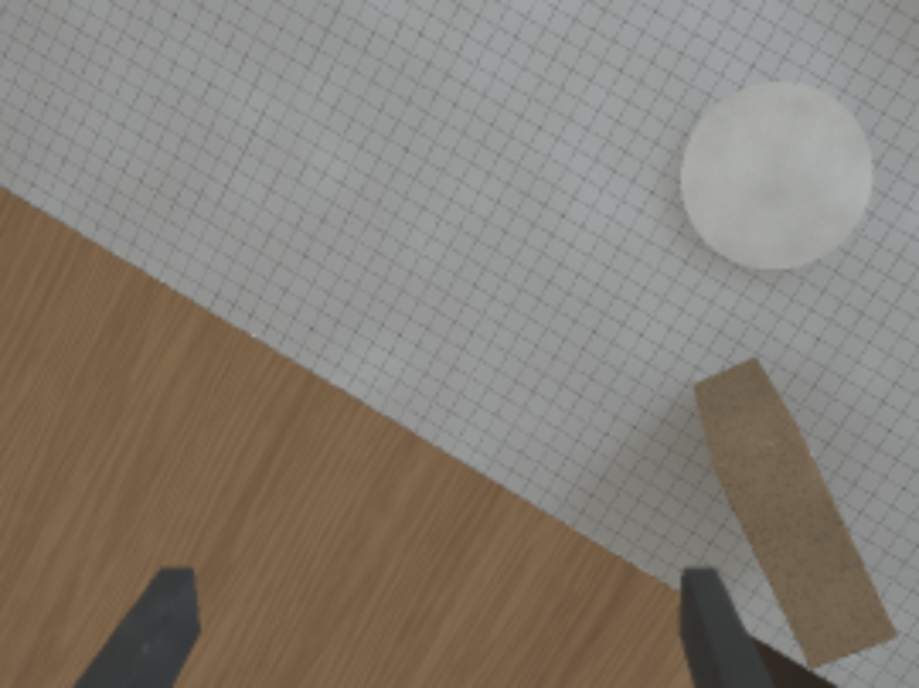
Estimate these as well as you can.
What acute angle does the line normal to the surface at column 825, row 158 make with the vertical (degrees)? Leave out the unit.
0
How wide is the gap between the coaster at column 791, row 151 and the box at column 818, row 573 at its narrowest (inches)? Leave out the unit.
1.8
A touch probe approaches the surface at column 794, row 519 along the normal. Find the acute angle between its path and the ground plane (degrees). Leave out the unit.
90
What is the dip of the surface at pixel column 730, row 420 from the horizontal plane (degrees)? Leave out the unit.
90
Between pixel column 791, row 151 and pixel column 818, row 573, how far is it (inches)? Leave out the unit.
8.2
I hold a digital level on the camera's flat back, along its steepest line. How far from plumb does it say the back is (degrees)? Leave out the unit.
75
